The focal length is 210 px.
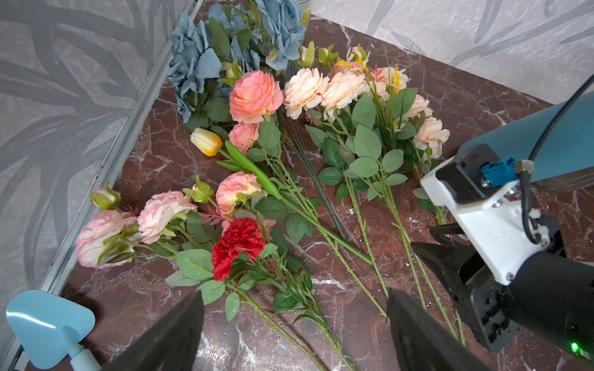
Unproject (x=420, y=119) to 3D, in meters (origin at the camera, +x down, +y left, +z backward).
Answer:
(-0.103, -0.211, -0.349)

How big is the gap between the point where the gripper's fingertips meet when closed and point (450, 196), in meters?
0.147

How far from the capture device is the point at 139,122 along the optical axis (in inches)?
13.76

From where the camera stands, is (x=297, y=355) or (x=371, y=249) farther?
(x=371, y=249)

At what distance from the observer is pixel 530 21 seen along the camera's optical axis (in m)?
0.380

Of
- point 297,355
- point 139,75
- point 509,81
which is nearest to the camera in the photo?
point 297,355

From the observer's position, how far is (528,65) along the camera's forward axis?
0.442 metres

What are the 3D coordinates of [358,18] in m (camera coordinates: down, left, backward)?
(-0.335, -0.135, -0.446)

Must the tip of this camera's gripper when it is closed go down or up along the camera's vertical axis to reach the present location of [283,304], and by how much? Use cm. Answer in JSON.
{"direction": "down", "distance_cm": 11.0}

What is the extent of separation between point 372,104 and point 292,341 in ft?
1.087

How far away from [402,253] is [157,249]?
14.66 inches

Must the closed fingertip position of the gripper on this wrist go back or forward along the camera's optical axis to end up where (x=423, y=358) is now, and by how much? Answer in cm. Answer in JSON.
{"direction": "back", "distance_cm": 2.5}

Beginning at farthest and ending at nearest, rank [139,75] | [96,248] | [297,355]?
[139,75] → [297,355] → [96,248]

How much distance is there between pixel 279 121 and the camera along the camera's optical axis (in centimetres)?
33.0

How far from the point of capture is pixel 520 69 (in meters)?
0.453

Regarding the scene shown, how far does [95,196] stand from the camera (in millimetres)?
272

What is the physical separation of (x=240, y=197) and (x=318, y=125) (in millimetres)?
186

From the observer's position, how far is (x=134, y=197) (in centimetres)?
31.5

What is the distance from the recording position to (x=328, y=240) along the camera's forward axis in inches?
12.82

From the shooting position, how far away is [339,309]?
32.0cm

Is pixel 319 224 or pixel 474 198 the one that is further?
pixel 319 224

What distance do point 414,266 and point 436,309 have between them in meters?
0.071

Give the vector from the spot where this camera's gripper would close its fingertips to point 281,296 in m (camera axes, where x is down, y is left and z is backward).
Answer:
(0.101, 0.021, -0.204)

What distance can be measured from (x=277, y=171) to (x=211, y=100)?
140mm

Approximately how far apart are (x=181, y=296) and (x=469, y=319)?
0.331 meters

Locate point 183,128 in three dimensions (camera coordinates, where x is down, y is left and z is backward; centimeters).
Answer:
(-8.8, 18.8, -34.8)
